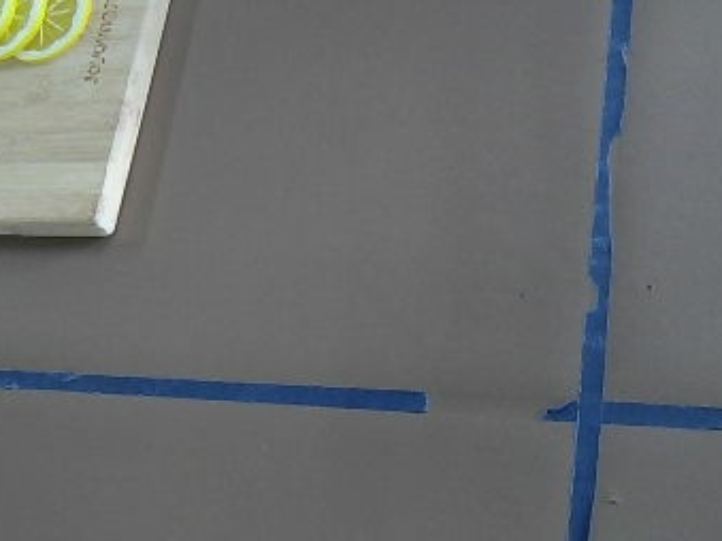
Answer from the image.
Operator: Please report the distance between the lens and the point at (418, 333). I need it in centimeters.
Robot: roughly 45.5 centimeters
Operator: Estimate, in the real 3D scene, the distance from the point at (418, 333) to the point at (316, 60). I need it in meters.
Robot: roughly 0.169 meters
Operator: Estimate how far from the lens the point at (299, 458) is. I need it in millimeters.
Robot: roughly 448 millimeters
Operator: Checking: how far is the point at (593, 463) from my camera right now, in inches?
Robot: roughly 16.1 inches
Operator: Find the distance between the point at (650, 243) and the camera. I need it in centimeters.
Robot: roughly 43.9 centimeters
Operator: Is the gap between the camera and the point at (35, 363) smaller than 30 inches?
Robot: yes
